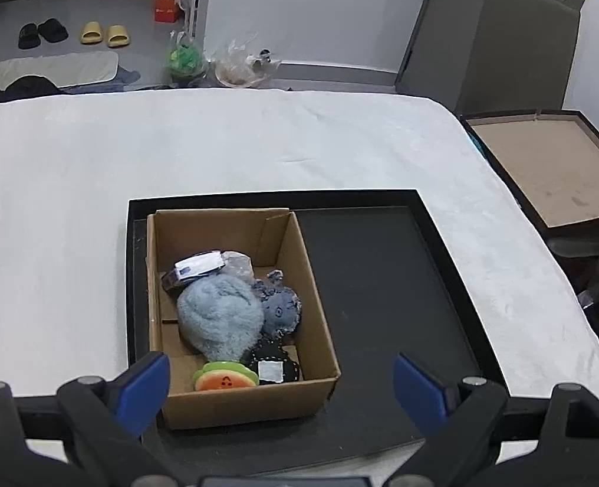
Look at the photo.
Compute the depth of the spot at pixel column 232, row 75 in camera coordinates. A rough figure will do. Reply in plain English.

Depth: 158 centimeters.

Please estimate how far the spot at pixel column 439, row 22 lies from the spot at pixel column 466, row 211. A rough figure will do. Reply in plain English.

Looks like 127 centimeters.

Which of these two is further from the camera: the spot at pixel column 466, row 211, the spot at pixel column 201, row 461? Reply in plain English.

That would be the spot at pixel column 466, row 211.

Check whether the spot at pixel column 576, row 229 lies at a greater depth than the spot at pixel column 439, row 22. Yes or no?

No

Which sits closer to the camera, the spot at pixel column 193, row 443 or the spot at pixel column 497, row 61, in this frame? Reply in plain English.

The spot at pixel column 193, row 443 is nearer.

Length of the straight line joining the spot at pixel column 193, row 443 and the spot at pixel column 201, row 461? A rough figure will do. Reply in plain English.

About 2 centimeters, straight-line.

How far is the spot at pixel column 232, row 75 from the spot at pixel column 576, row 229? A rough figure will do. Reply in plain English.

Straight line: 131 centimeters.

